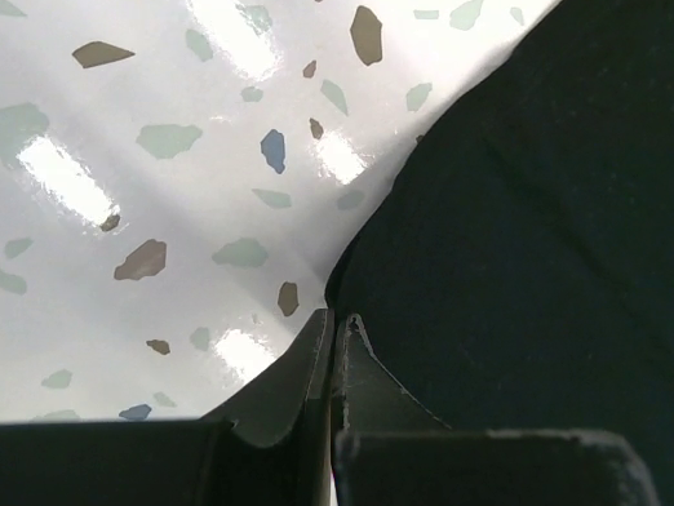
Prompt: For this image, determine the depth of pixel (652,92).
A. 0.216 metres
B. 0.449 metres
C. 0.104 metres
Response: A.

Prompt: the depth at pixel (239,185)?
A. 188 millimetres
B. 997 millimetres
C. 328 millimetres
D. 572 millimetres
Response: A.

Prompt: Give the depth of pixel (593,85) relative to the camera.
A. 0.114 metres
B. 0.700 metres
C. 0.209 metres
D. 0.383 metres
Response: C.

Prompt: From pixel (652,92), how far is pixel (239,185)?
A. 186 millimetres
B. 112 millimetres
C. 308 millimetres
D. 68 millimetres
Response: A.

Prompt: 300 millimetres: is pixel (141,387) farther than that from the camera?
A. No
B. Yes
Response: A.

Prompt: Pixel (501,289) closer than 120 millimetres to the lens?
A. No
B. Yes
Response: A.

